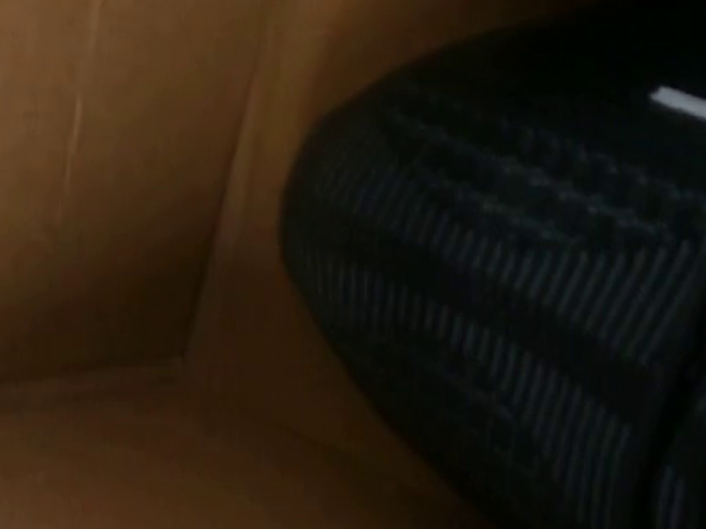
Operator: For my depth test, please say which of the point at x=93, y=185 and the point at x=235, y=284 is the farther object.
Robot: point at x=235, y=284
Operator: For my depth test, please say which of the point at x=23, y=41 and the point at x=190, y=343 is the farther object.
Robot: point at x=190, y=343
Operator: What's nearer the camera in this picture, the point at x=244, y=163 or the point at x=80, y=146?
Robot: point at x=80, y=146
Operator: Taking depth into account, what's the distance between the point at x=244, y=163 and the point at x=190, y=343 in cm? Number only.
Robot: 4.2
